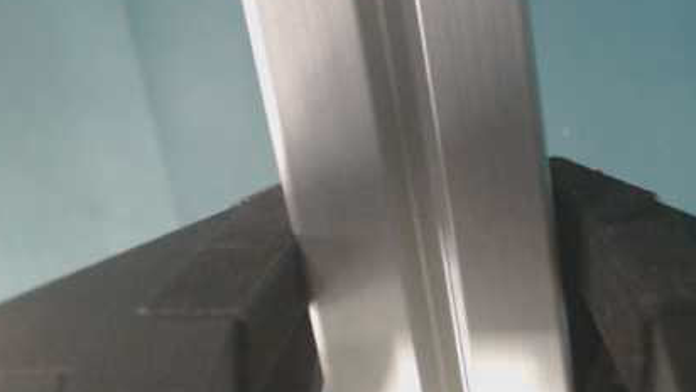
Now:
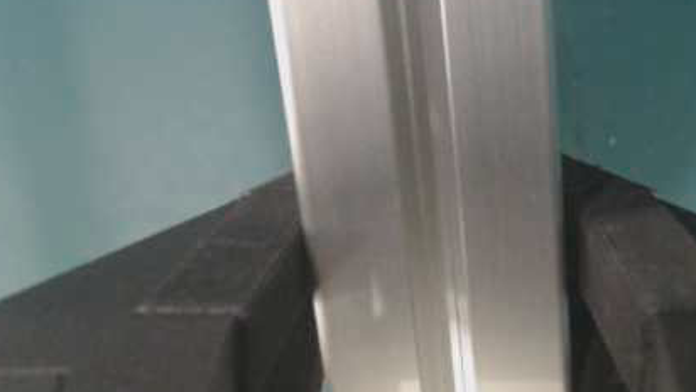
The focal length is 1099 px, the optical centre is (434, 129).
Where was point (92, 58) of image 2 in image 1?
out of view
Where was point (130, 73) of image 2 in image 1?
out of view
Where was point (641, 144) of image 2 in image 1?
out of view
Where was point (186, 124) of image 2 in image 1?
out of view
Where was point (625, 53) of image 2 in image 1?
out of view
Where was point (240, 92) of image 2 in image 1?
out of view
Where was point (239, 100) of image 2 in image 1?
out of view
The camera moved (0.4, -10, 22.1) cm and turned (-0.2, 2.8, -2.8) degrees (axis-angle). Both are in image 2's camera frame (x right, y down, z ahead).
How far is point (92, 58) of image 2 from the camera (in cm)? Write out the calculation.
Match in image 1: out of view, so can't triangulate
Depth by eye ≈ 26.3 cm
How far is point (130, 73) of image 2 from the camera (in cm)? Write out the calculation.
Match in image 1: out of view, so can't triangulate
Depth by eye ≈ 26.5 cm
